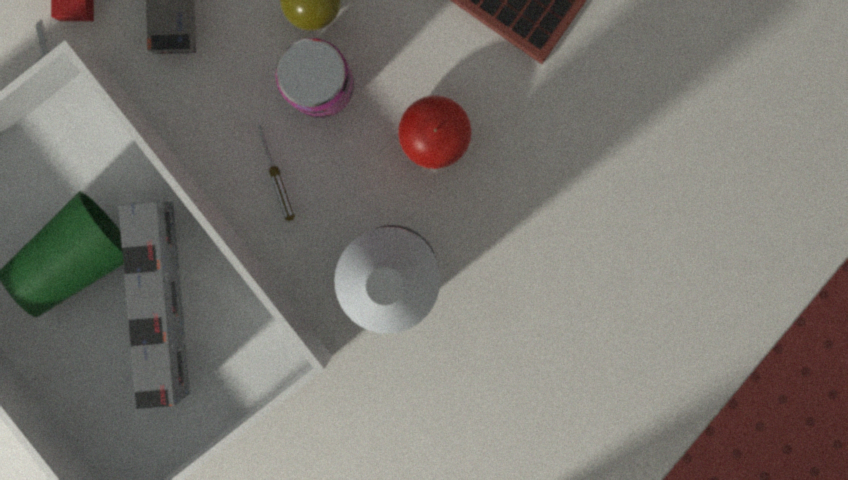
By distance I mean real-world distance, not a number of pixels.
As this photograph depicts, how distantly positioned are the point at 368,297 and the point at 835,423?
121.1cm

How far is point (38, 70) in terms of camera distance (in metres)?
1.328

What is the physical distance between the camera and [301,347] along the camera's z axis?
1.334m

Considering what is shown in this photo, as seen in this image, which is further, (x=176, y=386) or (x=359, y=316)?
(x=176, y=386)

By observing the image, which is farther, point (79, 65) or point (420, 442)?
point (420, 442)

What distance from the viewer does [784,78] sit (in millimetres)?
1447

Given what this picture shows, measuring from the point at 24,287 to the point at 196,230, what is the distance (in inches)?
6.89

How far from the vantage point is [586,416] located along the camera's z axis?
1455 millimetres

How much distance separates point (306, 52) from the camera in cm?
131.5

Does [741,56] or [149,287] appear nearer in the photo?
[149,287]

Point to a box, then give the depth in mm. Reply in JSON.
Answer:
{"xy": [154, 303], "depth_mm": 1360}

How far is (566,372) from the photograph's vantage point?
1.454 m

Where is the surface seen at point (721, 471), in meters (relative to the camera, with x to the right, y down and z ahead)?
(0.440, 0.343, 2.167)

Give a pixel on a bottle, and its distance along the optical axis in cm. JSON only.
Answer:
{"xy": [388, 279], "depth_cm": 114.1}

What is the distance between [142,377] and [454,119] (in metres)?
0.379

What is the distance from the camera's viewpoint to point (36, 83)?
136.2cm

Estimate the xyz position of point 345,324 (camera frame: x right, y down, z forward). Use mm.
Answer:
(-78, 84, 1453)

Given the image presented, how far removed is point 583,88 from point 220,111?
360mm

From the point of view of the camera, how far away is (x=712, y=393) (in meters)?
1.455
